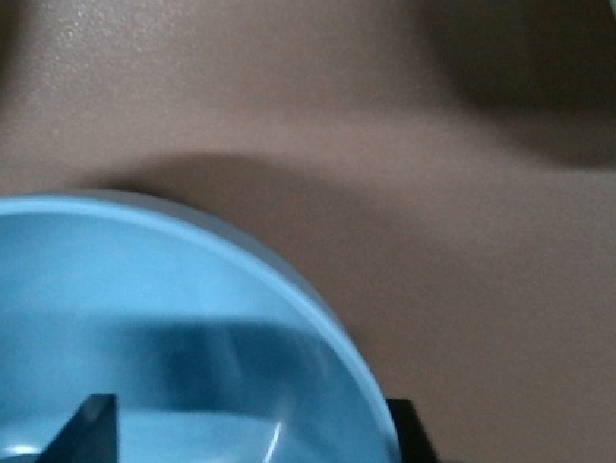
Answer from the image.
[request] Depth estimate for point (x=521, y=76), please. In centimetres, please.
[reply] Approximately 14.8 centimeters
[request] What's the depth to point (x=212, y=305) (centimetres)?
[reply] Approximately 16.1 centimeters
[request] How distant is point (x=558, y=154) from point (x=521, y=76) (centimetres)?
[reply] Approximately 2.4 centimeters
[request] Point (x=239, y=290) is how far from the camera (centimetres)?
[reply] Approximately 15.5 centimeters
